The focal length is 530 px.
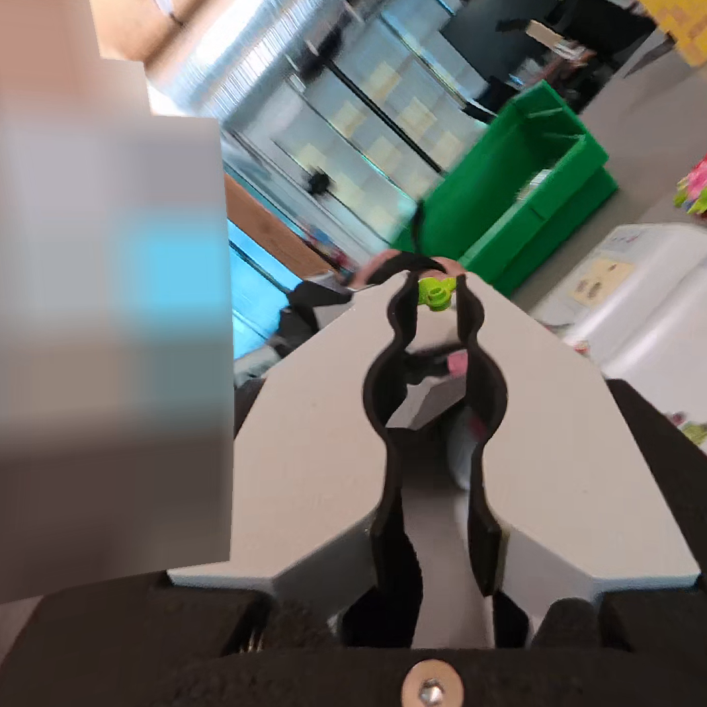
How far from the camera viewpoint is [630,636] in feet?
0.184

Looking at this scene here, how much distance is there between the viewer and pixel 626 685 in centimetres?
4.9

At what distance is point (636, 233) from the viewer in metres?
0.292

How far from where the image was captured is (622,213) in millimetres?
347

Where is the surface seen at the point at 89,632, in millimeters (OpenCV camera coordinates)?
(-28, 30, 67)

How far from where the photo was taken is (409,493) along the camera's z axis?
324mm

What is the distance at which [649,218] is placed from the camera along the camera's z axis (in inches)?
11.88

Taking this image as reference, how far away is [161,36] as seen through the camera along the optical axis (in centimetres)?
484.8

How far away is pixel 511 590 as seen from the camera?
75 mm

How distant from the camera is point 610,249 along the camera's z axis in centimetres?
31.4
